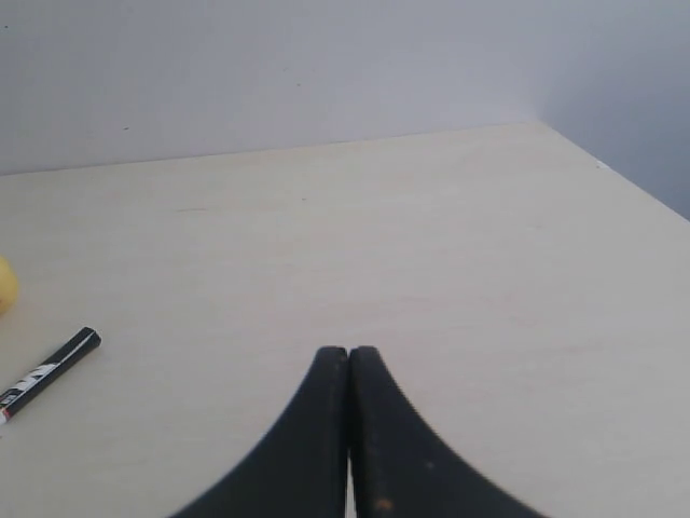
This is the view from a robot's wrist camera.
Q: Report the depth value at point (83,69). No need to be exact.
A: approx. 588 mm
Q: Need depth of the marker near (49,372) from the camera. No need to be exact.
A: approx. 341 mm
Q: Under 400 mm from the camera, point (634,499)? Write 1 for yes and 0 for no.
A: 1
